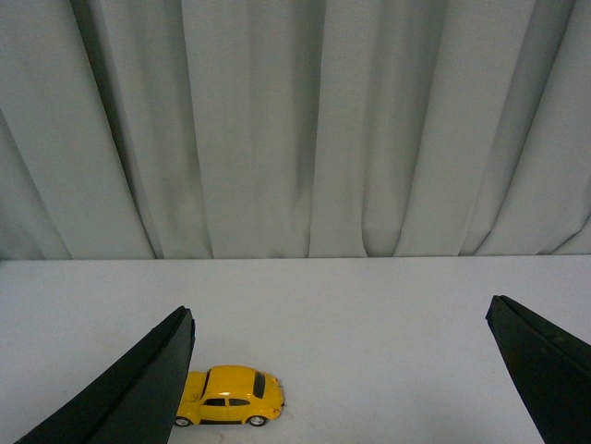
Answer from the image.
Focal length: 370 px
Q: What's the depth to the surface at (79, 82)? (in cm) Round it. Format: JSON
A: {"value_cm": 40}
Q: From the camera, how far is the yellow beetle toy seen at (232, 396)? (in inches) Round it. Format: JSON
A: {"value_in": 13}
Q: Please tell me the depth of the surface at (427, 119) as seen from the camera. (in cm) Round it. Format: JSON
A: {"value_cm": 42}
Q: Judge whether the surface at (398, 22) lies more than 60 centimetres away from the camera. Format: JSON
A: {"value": false}
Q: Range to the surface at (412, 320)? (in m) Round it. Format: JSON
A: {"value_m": 0.46}
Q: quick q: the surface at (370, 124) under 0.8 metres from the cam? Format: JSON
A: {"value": true}
